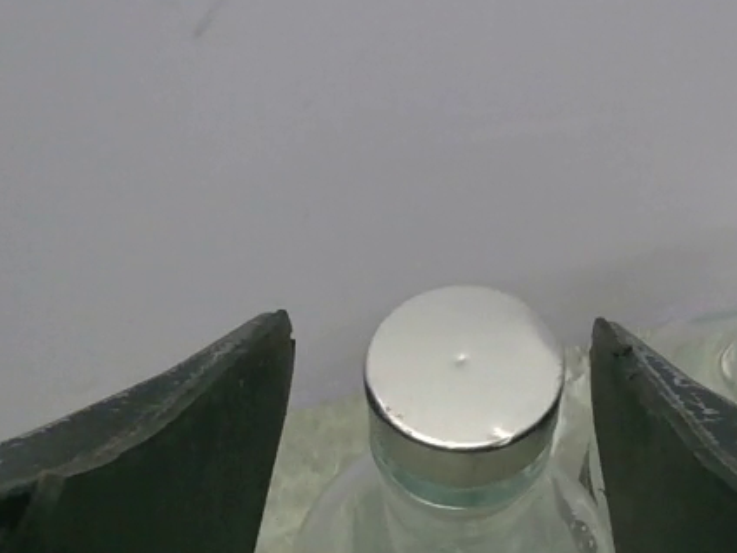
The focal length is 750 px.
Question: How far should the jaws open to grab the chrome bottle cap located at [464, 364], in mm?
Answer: 31 mm.

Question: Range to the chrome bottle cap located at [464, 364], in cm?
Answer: 12.2 cm.

